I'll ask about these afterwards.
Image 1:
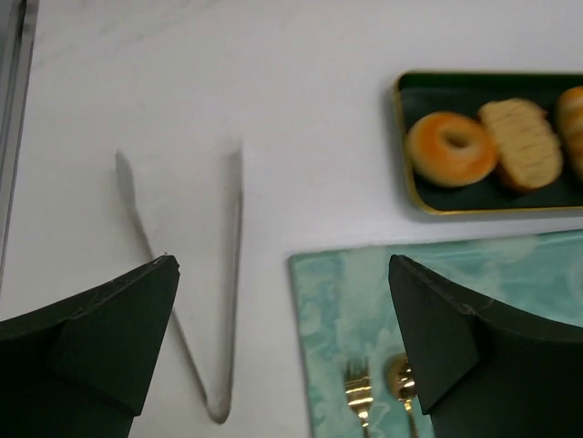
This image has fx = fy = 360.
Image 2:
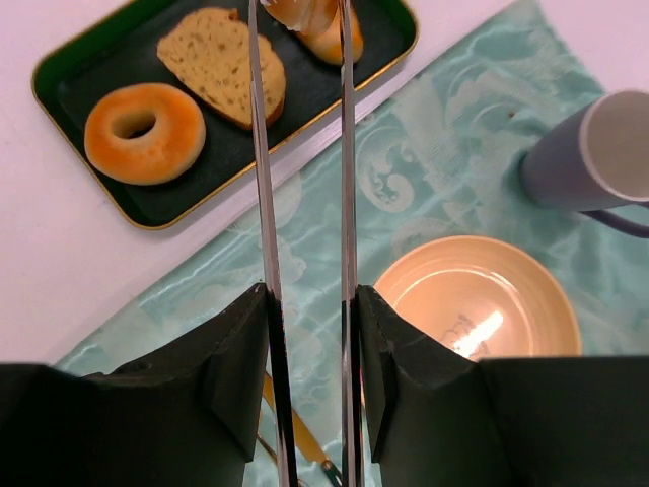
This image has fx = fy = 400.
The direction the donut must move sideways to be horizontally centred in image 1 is left.
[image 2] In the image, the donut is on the left.
